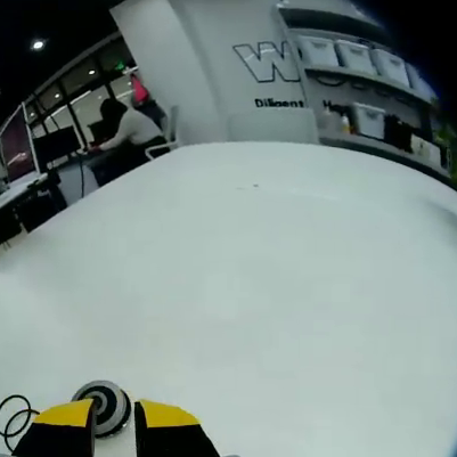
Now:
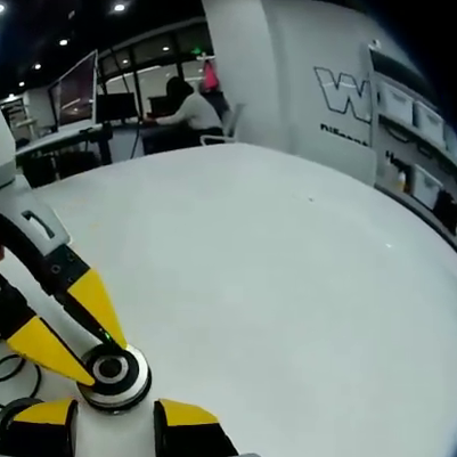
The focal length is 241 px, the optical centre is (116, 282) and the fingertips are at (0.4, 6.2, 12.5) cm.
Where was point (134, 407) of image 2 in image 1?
[119, 431]
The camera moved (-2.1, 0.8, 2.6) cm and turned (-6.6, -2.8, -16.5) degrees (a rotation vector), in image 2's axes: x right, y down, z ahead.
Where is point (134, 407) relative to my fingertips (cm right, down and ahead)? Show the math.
In image 1: (119, 431)
Lens distortion: too large to triangulate
Estimated depth ≈ 12.5 cm
Right of the camera ≈ 1.1 cm
Down from the camera ≈ 7.2 cm
From the fingertips = (right, down, depth) - fingertips = (1.1, 7.2, 12.5) - (0.4, 6.2, 12.5) = (0.7, 1.0, 0.0) cm
Between the fingers? maybe
